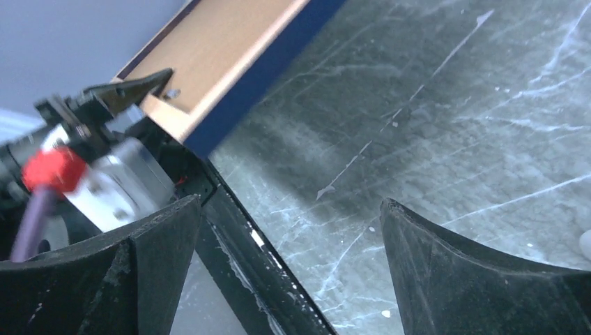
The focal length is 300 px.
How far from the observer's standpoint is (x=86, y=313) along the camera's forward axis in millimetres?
71

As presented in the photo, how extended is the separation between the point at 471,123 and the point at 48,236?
2.739 ft

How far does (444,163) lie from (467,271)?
33.0 centimetres

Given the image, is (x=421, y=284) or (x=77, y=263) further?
(x=421, y=284)

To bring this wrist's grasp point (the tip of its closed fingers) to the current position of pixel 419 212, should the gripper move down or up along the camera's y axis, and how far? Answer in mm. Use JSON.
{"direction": "down", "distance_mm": 39}

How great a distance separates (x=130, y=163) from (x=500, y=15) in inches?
16.74

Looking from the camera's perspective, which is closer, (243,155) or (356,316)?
(356,316)

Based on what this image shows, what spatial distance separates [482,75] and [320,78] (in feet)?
0.708

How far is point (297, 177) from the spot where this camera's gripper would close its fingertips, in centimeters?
31.3

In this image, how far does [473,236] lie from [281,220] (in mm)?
260

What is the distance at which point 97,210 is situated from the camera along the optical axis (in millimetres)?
173

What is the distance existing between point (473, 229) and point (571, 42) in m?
0.230

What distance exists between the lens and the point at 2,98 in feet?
1.878

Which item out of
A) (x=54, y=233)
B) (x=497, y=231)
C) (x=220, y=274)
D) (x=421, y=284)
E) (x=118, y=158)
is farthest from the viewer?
(x=54, y=233)

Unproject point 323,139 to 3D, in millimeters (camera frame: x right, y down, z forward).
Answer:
(34, -39, 449)

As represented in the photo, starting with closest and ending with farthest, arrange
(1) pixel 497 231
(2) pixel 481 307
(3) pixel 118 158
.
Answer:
(2) pixel 481 307 < (3) pixel 118 158 < (1) pixel 497 231

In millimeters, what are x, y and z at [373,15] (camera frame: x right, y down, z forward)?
(104, -216, 433)

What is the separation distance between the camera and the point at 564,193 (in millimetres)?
315

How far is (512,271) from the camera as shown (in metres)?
0.062

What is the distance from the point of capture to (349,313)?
1.325ft

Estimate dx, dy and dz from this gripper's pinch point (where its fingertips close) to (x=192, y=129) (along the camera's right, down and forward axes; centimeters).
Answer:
(-5.4, -3.9, 1.6)

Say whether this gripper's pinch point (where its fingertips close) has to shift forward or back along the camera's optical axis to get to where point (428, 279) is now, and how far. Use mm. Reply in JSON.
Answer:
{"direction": "back", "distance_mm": 57}

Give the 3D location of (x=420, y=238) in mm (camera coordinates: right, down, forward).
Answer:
(39, 24, 99)

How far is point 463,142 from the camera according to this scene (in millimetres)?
363

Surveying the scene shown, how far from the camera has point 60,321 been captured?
0.210ft

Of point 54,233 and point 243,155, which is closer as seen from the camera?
point 243,155

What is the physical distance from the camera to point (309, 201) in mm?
449
